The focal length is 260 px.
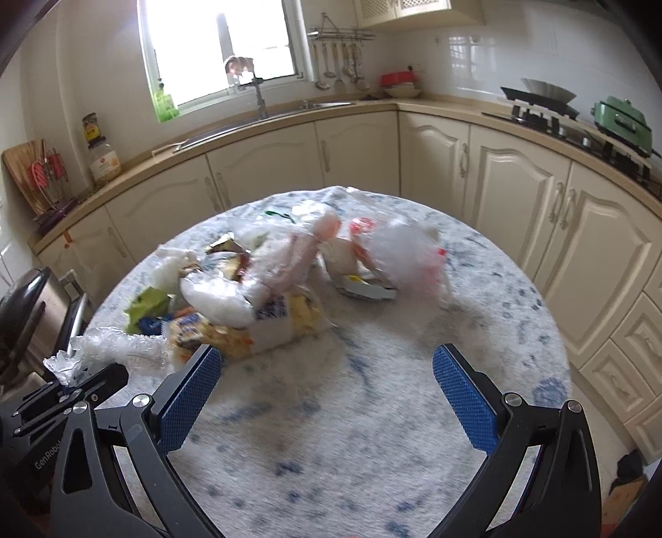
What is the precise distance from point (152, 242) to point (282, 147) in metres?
0.602

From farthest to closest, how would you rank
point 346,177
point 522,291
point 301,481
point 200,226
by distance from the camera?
point 346,177 > point 200,226 > point 522,291 > point 301,481

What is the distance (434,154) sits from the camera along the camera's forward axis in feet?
2.981

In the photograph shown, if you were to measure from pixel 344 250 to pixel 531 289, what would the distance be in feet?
0.630

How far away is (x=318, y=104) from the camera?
115.0 centimetres

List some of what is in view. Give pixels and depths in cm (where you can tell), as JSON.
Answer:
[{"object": "metal bin", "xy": [29, 315]}, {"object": "snack bag", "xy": [265, 327], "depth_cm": 18.2}, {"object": "stove", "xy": [538, 106]}]

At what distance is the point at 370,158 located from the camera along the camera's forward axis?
1037 millimetres

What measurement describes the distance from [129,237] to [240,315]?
88.6cm

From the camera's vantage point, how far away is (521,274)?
0.208m

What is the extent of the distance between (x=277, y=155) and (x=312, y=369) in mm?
861

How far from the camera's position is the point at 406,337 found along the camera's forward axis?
0.184 meters

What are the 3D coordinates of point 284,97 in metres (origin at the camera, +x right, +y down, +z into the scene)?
(-0.228, -0.974, 1.172)

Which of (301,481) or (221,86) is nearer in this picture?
(301,481)

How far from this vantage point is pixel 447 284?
19.3cm

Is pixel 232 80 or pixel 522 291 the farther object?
pixel 232 80

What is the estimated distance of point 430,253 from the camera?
0.169 metres

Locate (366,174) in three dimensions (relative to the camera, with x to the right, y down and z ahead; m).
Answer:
(0.185, -0.434, 1.078)

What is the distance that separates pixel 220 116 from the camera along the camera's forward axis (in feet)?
3.504
